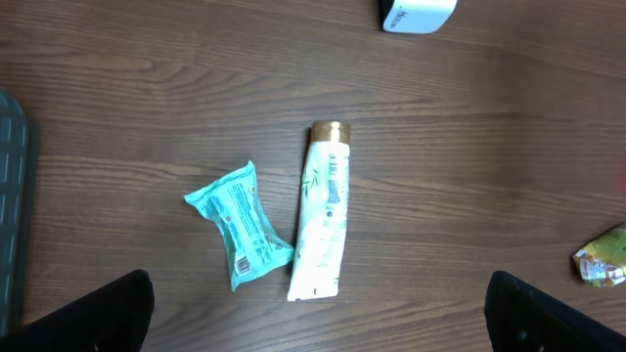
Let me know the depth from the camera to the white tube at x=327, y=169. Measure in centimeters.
36.7 cm

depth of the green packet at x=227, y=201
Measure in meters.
0.351 m

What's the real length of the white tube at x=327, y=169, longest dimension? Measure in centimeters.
20.8 cm

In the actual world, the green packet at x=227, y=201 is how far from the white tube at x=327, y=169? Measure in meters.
0.118 m

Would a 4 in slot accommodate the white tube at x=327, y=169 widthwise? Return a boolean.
true

